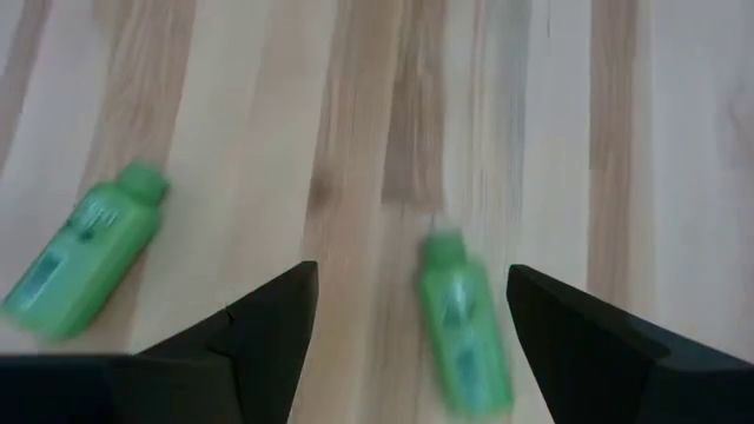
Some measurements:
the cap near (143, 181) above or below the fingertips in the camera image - Above.
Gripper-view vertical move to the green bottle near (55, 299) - Down.
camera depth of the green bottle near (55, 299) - 0.188 m.
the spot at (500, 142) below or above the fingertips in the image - Above.
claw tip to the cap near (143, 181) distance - 0.170 m.
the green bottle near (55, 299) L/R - Left.
